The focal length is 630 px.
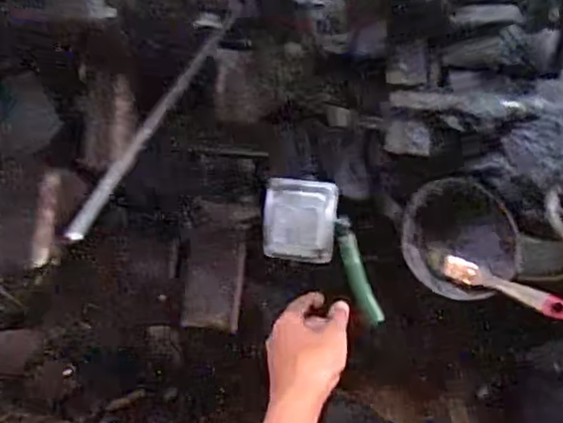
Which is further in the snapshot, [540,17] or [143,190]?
[143,190]

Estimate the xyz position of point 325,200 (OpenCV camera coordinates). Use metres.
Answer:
(0.047, -0.011, 0.667)

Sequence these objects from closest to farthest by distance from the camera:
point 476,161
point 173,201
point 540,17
point 540,17
point 476,161
point 173,201

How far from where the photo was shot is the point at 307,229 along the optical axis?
670 mm

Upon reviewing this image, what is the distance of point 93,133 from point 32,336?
708 mm

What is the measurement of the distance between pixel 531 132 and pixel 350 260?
0.226m

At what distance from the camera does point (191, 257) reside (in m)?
1.249

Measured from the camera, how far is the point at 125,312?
1349 millimetres

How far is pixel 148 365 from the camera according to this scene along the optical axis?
1.344 meters

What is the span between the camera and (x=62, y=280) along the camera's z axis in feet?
4.316

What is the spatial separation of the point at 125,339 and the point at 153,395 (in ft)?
0.431

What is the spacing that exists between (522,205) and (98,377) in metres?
0.990

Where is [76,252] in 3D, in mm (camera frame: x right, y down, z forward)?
(-424, 85, 1312)

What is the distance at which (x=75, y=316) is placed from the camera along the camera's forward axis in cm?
131.0

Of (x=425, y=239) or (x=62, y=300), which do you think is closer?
(x=425, y=239)

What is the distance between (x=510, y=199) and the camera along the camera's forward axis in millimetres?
620

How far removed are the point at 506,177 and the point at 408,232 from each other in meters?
0.118

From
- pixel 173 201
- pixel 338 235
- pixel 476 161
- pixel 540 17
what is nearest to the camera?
pixel 540 17

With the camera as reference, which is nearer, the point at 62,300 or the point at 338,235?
the point at 338,235

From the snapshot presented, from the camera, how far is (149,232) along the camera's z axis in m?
1.316

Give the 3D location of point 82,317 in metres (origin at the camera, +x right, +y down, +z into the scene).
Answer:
(-0.414, 0.219, 1.316)

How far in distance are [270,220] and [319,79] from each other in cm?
15.7

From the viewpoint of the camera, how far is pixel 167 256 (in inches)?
50.62
